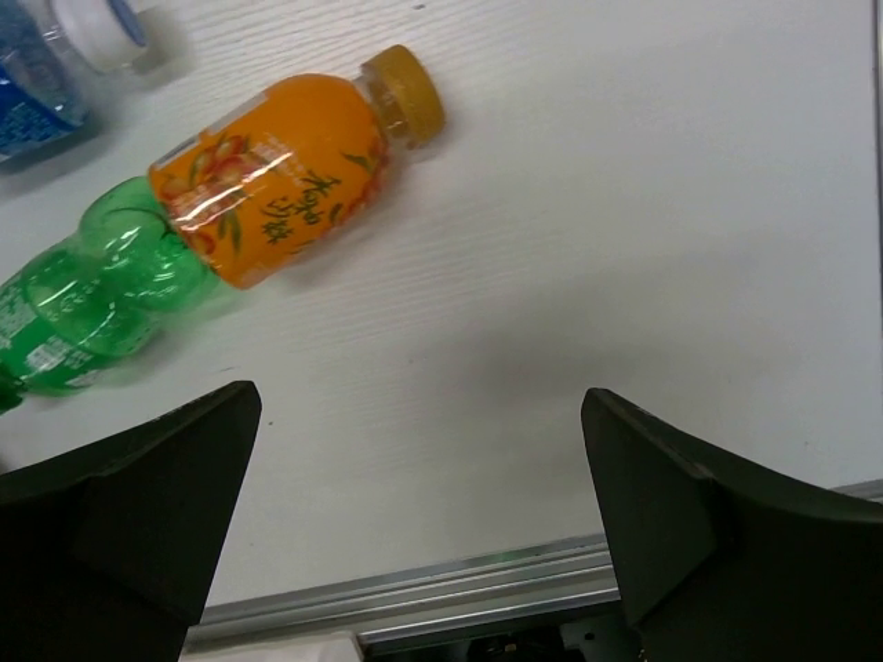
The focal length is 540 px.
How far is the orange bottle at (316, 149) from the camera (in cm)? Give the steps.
Physical size ≈ 11.7 cm
Edges: (182, 237), (428, 77)
Apparent size = √((428 - 182)² + (237 - 77)²) = 293 px
Depth = focal length · physical size / apparent size = 540 · 11.7 / 293 = 21.6 cm
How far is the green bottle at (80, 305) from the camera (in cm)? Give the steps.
Physical size ≈ 5.6 cm
Edges: (43, 254), (119, 359)
Apparent size = √((119 - 43)² + (359 - 254)²) = 130 px
Depth = focal length · physical size / apparent size = 540 · 5.6 / 130 = 23.3 cm
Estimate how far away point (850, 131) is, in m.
0.252
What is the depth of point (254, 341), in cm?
29.8
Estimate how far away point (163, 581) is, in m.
0.100
